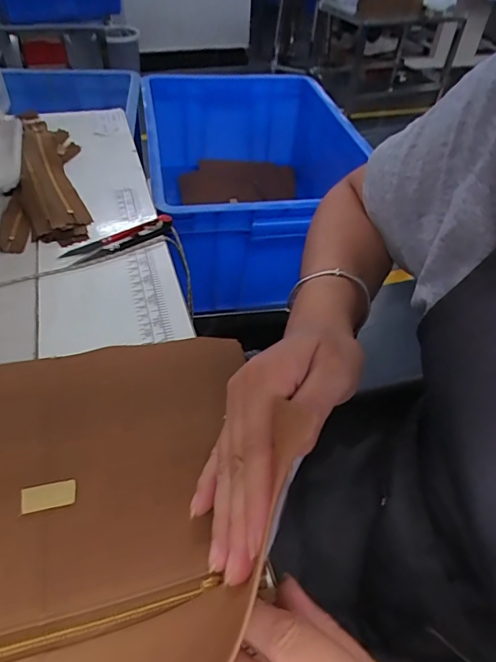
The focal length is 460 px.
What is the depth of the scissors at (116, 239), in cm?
41.9
